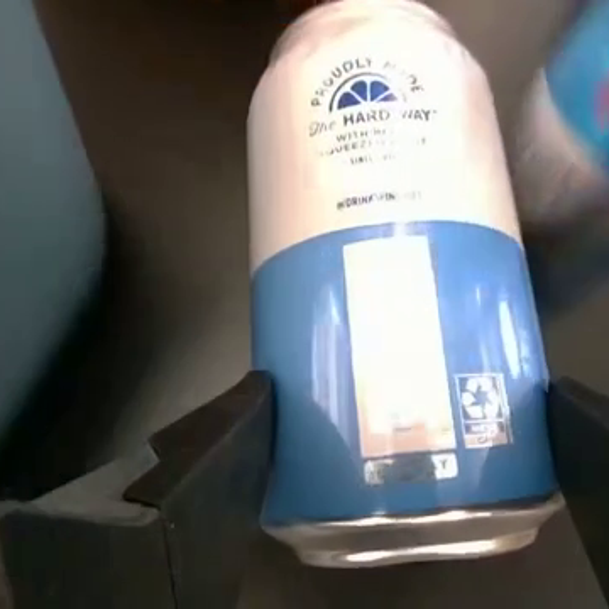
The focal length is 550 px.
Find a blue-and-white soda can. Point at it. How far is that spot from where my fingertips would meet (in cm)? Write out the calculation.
Where the fingertips would meet: pixel (413, 406), depth ≈ 11.0 cm
Blue-and-white soda can: pixel (396, 335), depth ≈ 9.6 cm
Forward = object depth − fingertip depth = 9.6 − 11.0 = -1.4 cm
Right of the fingertips ≈ -0.4 cm
Down from the fingertips ≈ -1.5 cm
Total distance = √(forward² + right² + down²) = √((-1.4)² + (-0.4)² + (-1.5)²) = 2.1 cm
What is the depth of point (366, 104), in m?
0.110
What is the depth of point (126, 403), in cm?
13.8
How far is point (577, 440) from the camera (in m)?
0.092
